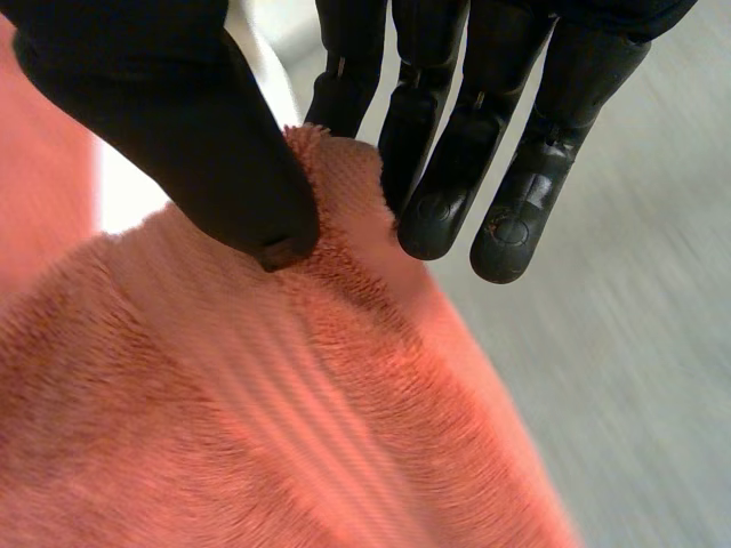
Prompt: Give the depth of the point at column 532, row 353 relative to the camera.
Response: 0.557 m

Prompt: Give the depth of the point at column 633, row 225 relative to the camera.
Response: 0.548 m

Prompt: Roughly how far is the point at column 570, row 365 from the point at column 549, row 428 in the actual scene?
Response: 0.078 m

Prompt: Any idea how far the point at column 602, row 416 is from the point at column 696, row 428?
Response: 0.087 m

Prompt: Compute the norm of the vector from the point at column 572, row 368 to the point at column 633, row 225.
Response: 0.191 m

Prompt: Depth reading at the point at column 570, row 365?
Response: 0.535 m

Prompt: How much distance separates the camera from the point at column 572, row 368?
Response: 0.533 m

